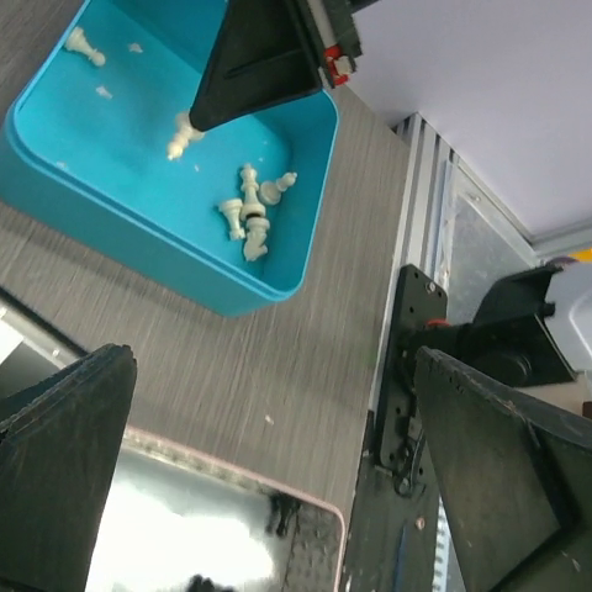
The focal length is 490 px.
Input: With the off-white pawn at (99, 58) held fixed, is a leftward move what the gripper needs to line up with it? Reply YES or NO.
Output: YES.
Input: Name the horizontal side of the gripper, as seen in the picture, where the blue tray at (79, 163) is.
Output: left
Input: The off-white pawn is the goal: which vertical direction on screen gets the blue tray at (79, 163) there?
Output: up
